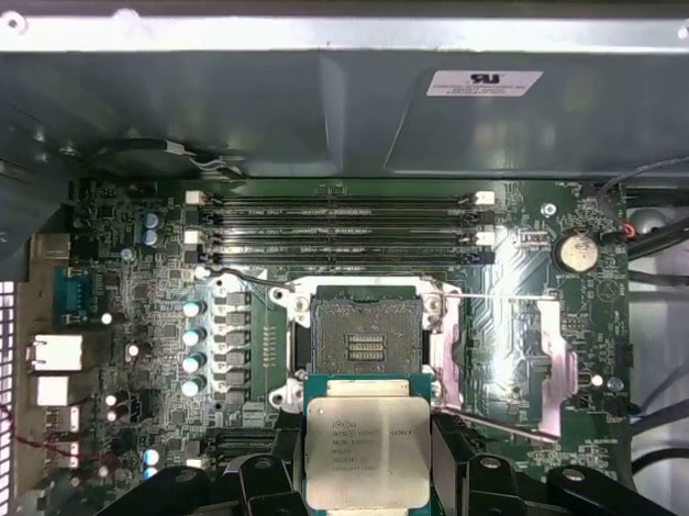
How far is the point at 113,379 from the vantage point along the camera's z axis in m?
0.232

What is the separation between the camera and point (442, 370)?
0.225m

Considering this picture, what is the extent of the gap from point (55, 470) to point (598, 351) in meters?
0.290

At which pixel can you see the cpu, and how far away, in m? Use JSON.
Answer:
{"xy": [367, 449], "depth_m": 0.149}

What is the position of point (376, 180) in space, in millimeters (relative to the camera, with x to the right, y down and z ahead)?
(17, -42, 238)

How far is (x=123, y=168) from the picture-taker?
0.719ft

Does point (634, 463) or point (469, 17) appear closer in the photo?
point (469, 17)

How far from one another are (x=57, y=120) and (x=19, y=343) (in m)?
0.114

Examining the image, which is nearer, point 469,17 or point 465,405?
point 469,17

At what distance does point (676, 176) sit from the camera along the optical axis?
23.3cm

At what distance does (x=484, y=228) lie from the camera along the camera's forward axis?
22.6 cm

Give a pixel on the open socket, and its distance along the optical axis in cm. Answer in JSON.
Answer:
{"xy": [365, 336], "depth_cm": 23.1}

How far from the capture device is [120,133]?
0.570 ft

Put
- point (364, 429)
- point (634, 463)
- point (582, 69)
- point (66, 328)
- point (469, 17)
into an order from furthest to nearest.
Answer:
point (634, 463) > point (66, 328) > point (364, 429) > point (582, 69) > point (469, 17)

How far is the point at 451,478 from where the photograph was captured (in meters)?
0.120

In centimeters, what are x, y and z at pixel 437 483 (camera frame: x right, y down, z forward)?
(2.9, 7.1, 13.5)

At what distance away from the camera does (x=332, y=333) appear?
231mm

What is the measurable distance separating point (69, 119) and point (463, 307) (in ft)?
0.643

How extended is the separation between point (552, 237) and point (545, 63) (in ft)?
0.473
